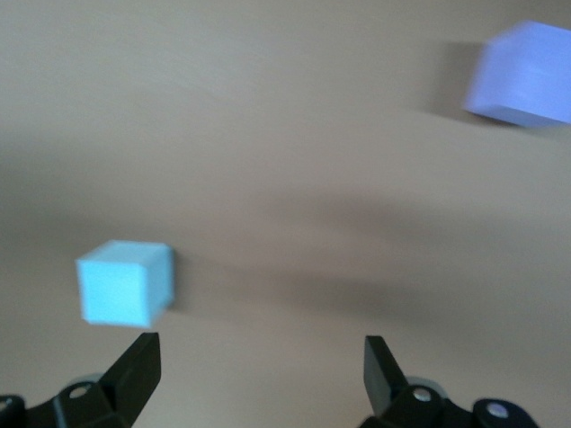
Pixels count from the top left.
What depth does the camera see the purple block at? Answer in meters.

0.256

